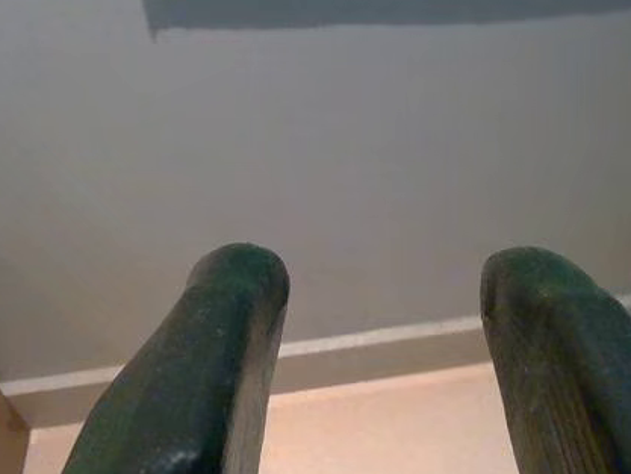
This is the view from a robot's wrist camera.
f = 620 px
Out of the surface at (622, 371) and the surface at (303, 162), which is closer in?

The surface at (622, 371)

Checking: how far is the surface at (521, 46) from my camera right now? Roughly is fine.

59 centimetres

Which is further off, the surface at (17, 444) or the surface at (292, 180)?

The surface at (17, 444)

